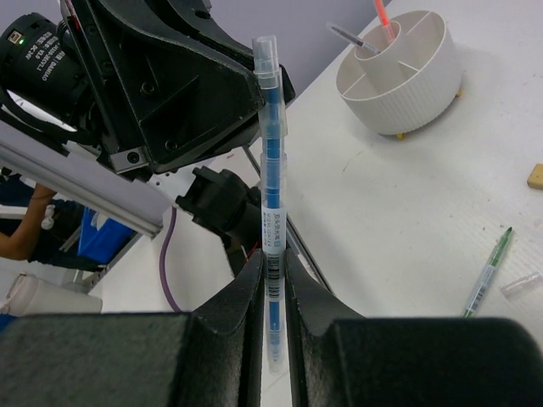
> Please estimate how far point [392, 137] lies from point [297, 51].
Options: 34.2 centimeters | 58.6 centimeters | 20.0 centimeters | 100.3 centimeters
34.2 centimeters
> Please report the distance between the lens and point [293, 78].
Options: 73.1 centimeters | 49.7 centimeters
73.1 centimeters
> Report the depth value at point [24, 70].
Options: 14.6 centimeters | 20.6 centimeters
20.6 centimeters
